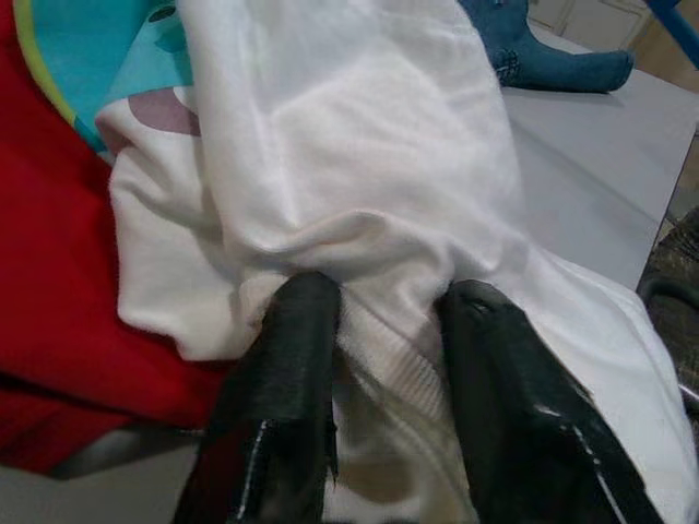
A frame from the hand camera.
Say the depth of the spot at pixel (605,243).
0.224 meters.

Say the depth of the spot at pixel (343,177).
0.105 meters.

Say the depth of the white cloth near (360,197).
0.103 meters.

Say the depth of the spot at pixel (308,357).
0.067 meters.

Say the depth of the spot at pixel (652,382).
0.140 meters.

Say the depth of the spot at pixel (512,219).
0.124 meters.

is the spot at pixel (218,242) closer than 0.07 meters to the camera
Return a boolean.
False

